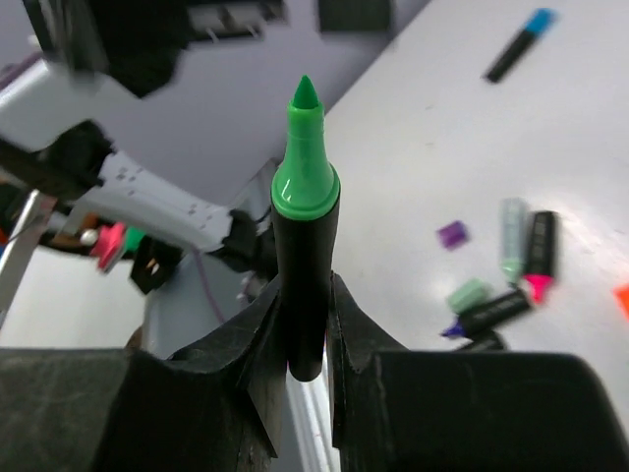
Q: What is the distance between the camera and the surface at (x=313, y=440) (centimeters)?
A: 51.2 centimeters
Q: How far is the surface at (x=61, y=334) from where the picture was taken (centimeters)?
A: 224.5 centimeters
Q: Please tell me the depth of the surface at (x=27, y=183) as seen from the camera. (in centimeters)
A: 42.4 centimeters
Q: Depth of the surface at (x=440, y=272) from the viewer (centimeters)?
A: 47.5 centimeters
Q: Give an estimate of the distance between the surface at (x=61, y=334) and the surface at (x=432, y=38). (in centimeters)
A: 252.0 centimeters
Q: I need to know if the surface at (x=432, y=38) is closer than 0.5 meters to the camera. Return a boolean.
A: False
